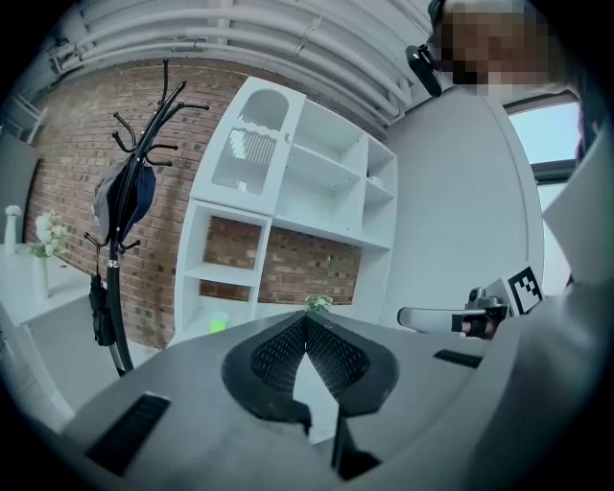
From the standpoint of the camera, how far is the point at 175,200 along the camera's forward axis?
608 mm

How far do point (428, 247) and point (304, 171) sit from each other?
0.968 metres

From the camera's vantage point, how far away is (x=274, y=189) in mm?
503

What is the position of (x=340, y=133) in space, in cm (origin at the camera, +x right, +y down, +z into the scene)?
(20.4, -66.7, 75.0)

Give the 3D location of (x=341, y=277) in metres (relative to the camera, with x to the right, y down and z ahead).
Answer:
(0.257, 0.262, 1.049)

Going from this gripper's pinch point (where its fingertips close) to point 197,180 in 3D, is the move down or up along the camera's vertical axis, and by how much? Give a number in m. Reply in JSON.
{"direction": "up", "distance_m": 0.264}

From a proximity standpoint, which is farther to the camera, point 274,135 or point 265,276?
point 265,276

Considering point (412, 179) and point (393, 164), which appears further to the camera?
point (412, 179)

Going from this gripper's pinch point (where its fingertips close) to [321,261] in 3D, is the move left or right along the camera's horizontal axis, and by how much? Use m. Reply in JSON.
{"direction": "right", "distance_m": 0.096}

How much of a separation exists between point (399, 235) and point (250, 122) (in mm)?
1223

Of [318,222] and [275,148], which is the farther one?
[318,222]

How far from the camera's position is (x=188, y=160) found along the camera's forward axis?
2.038 feet

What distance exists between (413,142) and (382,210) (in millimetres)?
894

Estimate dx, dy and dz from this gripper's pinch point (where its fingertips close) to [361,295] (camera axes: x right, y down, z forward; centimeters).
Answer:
(36.7, 31.3, 81.7)

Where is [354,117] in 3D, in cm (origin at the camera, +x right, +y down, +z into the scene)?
(46.3, -121.6, 110.4)

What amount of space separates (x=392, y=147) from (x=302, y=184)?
1199 mm

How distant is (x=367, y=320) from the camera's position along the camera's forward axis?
827mm

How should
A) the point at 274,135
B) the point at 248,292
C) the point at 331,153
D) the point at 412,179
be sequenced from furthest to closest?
the point at 412,179 → the point at 331,153 → the point at 248,292 → the point at 274,135

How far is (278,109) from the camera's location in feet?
1.653

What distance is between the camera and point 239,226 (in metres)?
0.758

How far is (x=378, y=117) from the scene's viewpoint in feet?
4.069

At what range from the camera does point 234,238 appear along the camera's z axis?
0.749 metres

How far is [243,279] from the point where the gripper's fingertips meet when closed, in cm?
46.3

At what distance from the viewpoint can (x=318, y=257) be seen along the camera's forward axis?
964 millimetres

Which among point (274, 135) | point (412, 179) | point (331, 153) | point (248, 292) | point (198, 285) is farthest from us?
point (412, 179)

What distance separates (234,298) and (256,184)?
0.640 metres

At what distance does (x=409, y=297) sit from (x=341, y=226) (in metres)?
0.745
